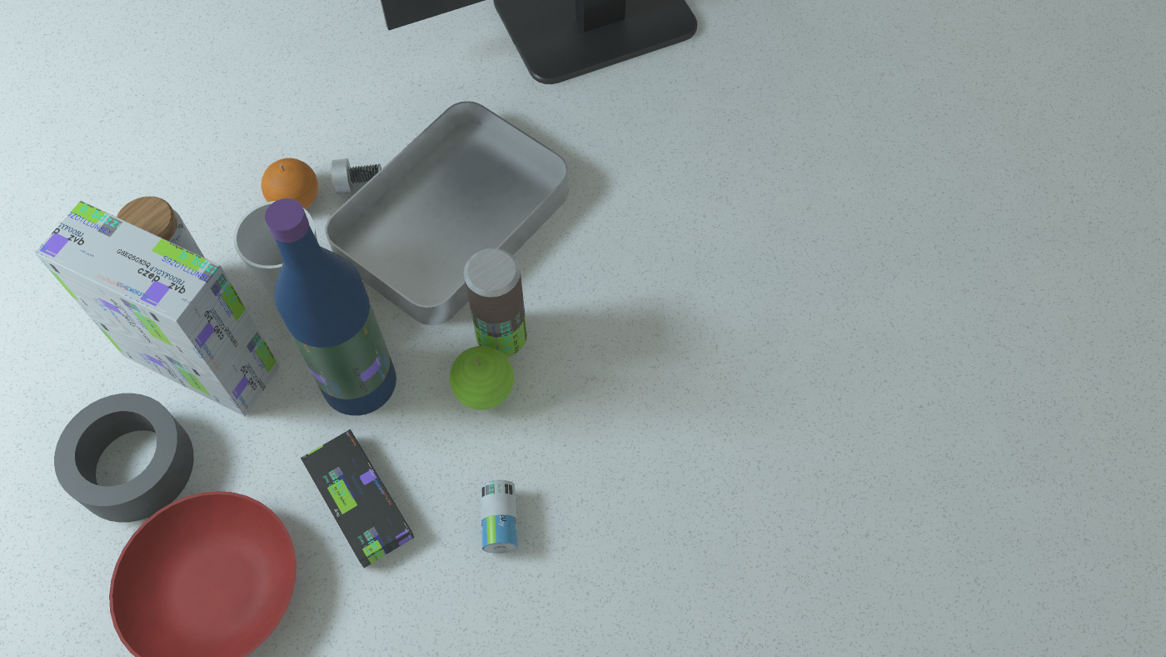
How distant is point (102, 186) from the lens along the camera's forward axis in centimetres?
119.9

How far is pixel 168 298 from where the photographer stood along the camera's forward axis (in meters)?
0.898

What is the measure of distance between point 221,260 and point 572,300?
1.267 ft

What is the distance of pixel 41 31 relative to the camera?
131.0 centimetres

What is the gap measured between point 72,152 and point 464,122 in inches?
17.84

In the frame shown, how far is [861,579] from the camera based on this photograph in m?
0.983

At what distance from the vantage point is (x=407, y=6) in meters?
1.178

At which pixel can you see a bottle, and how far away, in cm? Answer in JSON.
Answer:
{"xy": [329, 316], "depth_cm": 89.6}

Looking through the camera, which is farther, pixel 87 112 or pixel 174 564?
pixel 87 112

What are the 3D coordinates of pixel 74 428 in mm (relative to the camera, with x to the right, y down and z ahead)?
(-484, 95, 1007)

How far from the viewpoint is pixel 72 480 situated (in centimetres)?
98.2

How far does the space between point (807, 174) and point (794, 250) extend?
0.342 ft

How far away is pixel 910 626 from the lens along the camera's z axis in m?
0.962

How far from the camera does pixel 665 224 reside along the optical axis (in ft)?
3.839

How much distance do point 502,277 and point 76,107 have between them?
24.75 inches

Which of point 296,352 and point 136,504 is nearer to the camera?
point 136,504

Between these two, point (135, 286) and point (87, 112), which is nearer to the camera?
point (135, 286)

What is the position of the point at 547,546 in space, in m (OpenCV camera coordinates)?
(-0.033, 0.206, 0.999)
